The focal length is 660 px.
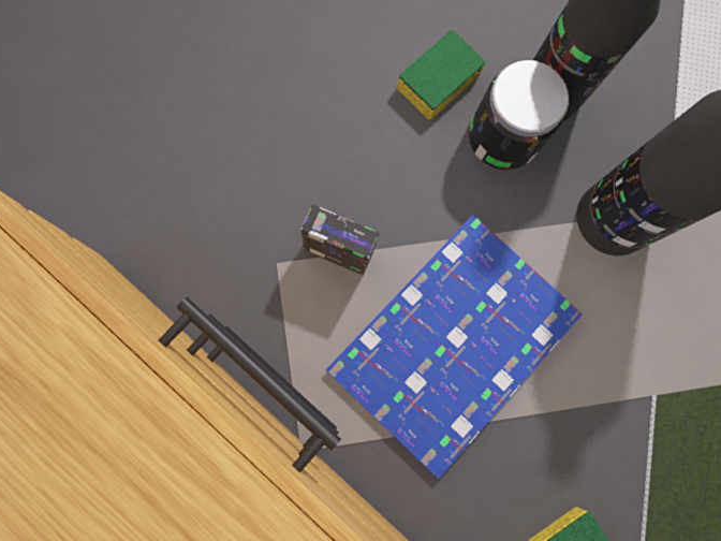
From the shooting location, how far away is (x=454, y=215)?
2.445 feet

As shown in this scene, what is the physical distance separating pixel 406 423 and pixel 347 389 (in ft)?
0.232

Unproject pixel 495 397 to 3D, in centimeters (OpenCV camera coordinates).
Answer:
(14.2, 13.4, 69.5)

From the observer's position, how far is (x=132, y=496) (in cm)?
39.4

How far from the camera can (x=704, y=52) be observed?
155.8cm

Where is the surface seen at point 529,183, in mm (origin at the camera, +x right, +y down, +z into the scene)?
(194, -100, 757)

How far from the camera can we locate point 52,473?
39.5 cm

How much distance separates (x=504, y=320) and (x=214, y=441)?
0.397m

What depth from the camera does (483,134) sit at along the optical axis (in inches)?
27.84

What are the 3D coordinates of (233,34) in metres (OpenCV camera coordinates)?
(-0.148, -0.275, 0.774)

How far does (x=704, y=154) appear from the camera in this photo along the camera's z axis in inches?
20.08

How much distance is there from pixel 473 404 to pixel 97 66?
56.6 cm

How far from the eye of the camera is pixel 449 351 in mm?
702

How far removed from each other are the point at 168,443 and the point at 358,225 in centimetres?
30.4

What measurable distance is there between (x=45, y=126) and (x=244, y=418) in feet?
1.533

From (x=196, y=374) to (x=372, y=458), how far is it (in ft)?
0.923

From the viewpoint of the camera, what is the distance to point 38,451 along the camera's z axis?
15.62 inches

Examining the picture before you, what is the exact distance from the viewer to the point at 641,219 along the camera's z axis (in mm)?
629
